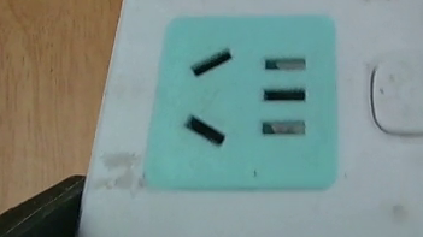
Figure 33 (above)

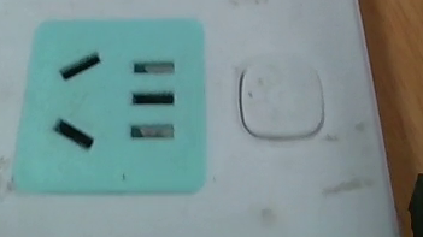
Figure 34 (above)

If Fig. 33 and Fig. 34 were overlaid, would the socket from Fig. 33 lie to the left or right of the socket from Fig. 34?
Right
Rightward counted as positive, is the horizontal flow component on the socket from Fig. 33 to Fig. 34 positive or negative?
Negative
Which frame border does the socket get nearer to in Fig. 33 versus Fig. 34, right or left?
Right
